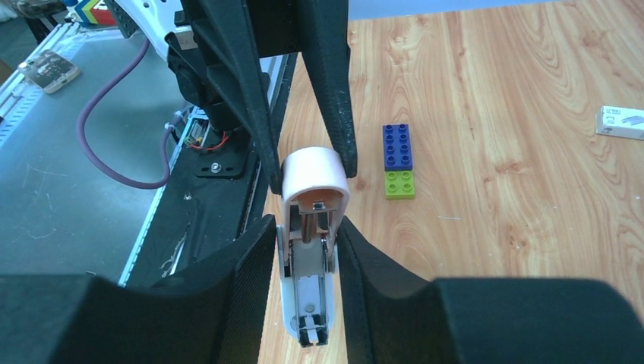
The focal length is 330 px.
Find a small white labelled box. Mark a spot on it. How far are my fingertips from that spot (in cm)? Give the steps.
Where the fingertips would meet: at (306, 223), depth ≈ 14.9 cm
Small white labelled box: at (620, 121), depth ≈ 35.9 cm
Forward = object depth − fingertip depth = 35.9 − 14.9 = 21.0 cm
Right of the fingertips ≈ 34.1 cm
Down from the fingertips ≈ -8.4 cm
Distance = √(forward² + right² + down²) = √(21.0² + 34.1² + (-8.4)²) = 40.9 cm
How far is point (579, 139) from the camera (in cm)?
37.4
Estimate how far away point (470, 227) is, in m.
0.340
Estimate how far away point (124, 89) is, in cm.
58.3
